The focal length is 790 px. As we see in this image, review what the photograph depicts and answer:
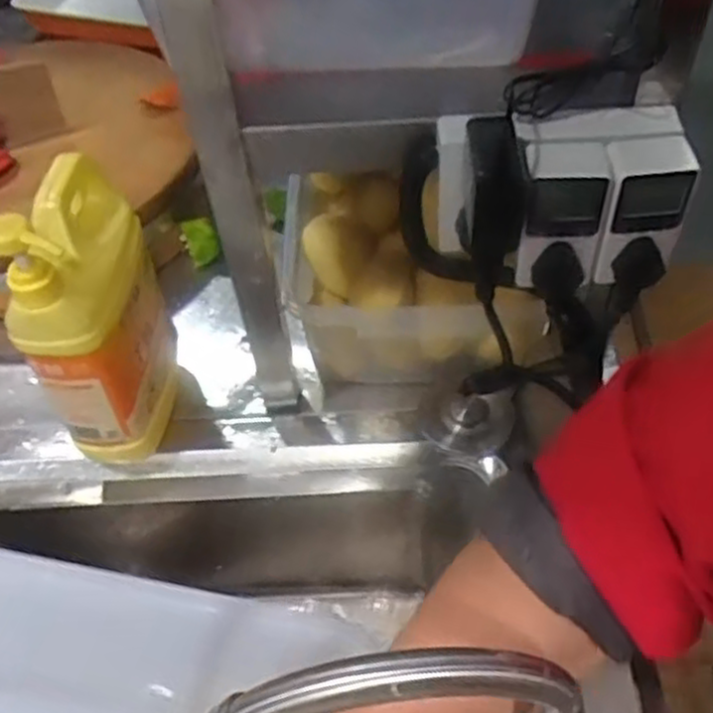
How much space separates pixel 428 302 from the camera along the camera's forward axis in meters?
0.66

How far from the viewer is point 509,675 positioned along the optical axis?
0.28 metres

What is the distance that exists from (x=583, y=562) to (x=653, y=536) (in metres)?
0.03

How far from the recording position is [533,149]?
45.7cm

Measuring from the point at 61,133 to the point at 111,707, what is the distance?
23.17 inches

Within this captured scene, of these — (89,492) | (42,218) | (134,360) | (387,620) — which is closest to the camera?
(42,218)

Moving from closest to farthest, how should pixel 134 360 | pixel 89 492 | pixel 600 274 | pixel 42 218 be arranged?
1. pixel 600 274
2. pixel 42 218
3. pixel 134 360
4. pixel 89 492

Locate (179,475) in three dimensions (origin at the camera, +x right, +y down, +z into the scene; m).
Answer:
(-0.156, 0.106, 0.704)

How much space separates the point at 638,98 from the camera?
0.48 metres

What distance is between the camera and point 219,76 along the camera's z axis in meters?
0.47

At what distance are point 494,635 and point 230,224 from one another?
1.097 feet

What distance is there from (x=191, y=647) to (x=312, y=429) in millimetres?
234

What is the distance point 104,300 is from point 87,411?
0.09 meters

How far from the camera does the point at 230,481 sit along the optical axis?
0.70 meters

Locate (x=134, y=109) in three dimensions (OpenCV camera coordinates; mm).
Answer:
(-241, -268, 896)

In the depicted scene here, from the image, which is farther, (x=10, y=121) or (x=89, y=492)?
(x=10, y=121)

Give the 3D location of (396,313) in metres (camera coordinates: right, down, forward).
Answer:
(0.034, -0.035, 0.653)

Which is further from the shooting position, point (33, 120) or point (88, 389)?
point (33, 120)

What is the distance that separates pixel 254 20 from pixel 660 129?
25.3 centimetres

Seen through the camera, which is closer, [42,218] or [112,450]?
[42,218]

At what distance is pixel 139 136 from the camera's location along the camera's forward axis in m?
0.86

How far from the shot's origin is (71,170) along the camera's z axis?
60.7cm

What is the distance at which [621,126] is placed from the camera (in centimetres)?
46.8
